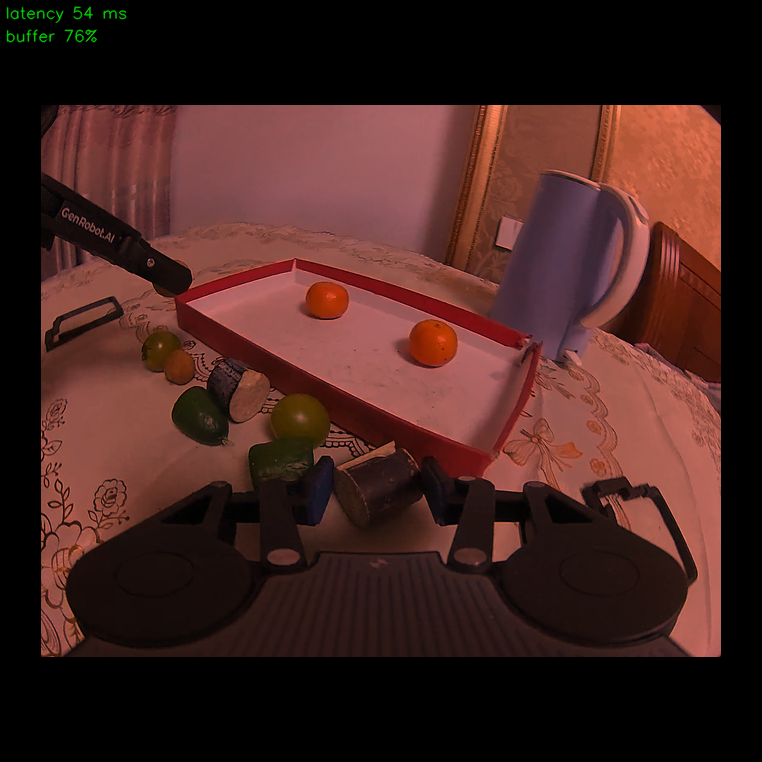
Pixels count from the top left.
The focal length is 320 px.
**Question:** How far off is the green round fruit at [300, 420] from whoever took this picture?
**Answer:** The green round fruit at [300, 420] sits about 168 mm away.

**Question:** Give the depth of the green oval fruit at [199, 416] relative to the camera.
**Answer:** About 167 mm from the camera.

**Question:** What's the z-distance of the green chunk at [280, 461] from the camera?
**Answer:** The camera is 142 mm from the green chunk at [280, 461].

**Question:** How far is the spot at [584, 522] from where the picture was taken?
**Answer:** 64 mm or so.

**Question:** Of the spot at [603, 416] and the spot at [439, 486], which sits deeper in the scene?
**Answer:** The spot at [603, 416] is the more distant one.

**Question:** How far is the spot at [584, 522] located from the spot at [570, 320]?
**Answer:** Best guess: 335 mm.

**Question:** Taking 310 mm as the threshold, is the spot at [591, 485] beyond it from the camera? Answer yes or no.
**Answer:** No.

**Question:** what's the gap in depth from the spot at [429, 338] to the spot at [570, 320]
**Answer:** Estimated 57 mm.

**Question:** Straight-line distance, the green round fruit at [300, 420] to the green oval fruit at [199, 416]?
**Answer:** I get 63 mm.

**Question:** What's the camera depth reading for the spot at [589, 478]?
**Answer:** Around 201 mm.

